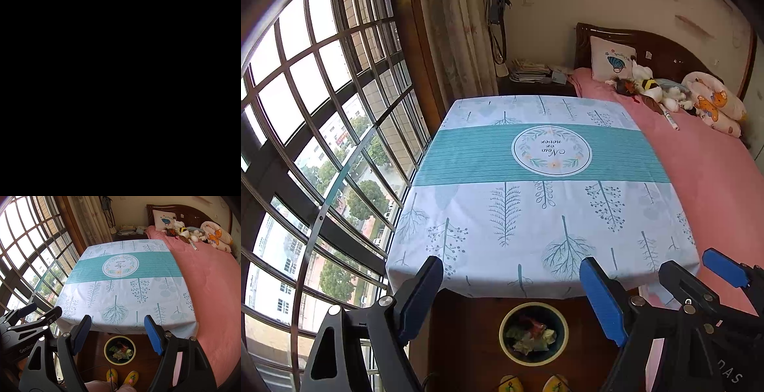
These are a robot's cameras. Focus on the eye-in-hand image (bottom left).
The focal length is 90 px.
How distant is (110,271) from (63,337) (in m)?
0.447

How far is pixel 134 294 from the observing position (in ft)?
1.234

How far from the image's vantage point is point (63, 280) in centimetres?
81.8

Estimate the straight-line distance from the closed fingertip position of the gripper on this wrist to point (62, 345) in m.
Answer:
0.086

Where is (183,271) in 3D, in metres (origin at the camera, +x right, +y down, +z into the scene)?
(0.487, -0.141, 0.560)

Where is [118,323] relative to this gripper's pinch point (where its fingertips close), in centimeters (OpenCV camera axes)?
(0.0, 8.0, 18.9)

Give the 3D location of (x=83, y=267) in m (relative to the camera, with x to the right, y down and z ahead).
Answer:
(-0.236, -0.156, 0.582)

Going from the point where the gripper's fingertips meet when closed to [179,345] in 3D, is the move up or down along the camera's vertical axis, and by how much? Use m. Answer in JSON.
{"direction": "down", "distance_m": 0.019}

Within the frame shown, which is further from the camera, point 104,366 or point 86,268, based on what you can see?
point 104,366

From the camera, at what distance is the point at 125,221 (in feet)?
4.206

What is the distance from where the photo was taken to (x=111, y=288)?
16.56 inches

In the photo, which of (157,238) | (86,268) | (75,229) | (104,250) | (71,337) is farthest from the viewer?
(157,238)

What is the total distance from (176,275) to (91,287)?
1.411ft

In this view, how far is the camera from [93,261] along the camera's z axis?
588mm

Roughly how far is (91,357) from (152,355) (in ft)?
2.075

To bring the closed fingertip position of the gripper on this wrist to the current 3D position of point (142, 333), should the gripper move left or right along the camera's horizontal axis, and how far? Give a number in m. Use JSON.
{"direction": "right", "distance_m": 0.096}

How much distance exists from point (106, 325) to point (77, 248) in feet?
3.369

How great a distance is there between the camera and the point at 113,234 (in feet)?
4.073

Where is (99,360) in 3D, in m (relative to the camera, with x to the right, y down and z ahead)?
(-0.187, 0.733, 0.748)

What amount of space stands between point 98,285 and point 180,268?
609 mm

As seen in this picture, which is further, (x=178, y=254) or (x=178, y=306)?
(x=178, y=254)

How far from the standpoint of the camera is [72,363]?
4.6 cm

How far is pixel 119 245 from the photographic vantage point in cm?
66.1

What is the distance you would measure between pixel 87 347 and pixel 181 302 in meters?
1.002

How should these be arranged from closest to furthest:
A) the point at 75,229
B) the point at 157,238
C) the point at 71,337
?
the point at 71,337, the point at 75,229, the point at 157,238

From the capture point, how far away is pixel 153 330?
8.9 centimetres

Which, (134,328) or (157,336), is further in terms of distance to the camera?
(134,328)
